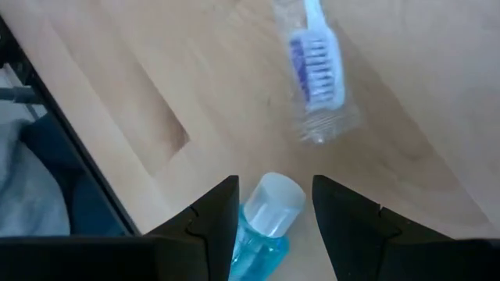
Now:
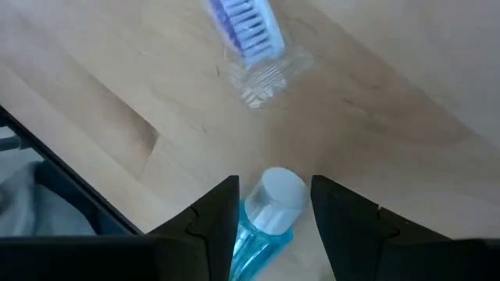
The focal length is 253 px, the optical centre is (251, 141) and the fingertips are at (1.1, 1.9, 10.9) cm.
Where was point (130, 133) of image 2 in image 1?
[159, 132]
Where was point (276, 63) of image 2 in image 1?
[332, 114]
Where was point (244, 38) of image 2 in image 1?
[313, 86]
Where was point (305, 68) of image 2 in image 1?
[354, 125]
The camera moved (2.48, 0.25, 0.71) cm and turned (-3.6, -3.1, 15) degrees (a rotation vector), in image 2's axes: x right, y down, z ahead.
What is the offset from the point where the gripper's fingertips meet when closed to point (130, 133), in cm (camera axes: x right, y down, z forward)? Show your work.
In image 1: (159, 132)
Lens distortion: small
Corrected for the turn = (159, 132) rotated by (3.6, 3.1, -15) degrees = (173, 139)
Shift in x = 173 - 130 = 43 px
Pixels from centre = 173 - 251 = -78 px
Depth = (focal length · move right - pixels from centre · move ahead) / shift = (253 · 2.48 - (-78) · 0.71) / 43 = (627.44 - (-55.38)) / 43 = 682.82 / 43 = 15.9 cm
Right of the camera = (x - centre x) · depth / focal length = (130 - 251) · 15.9 / 253 = -7.6 cm
Down from the camera = (y - centre y) · depth / focal length = (133 - 141) · 15.9 / 253 = -0.5 cm
From the fingertips = (right, down, depth) - fingertips = (-7.6, -0.5, 15.9) - (1.1, 1.9, 10.9) = (-8.7, -2.4, 5.0) cm
Between the fingers? no
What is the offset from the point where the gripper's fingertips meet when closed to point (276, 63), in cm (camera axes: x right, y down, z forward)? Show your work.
In image 1: (332, 114)
Lens distortion: small
Corrected for the turn = (332, 114) rotated by (3.6, 3.1, -15) degrees = (336, 75)
Shift in x = 336 - 276 = 60 px
Pixels from centre = 336 - 251 = 85 px
Depth = (focal length · move right - pixels from centre · move ahead) / shift = (253 · 2.48 - 85 · 0.71) / 60 = (627.44 - 60.35) / 60 = 567.09 / 60 = 9.5 cm
Right of the camera = (x - centre x) · depth / focal length = (276 - 251) · 9.5 / 253 = 0.9 cm
Down from the camera = (y - centre y) · depth / focal length = (63 - 141) · 9.5 / 253 = -2.9 cm
From the fingertips = (right, down, depth) - fingertips = (0.9, -2.9, 9.5) - (1.1, 1.9, 10.9) = (-0.2, -4.8, -1.4) cm
Between the fingers? no
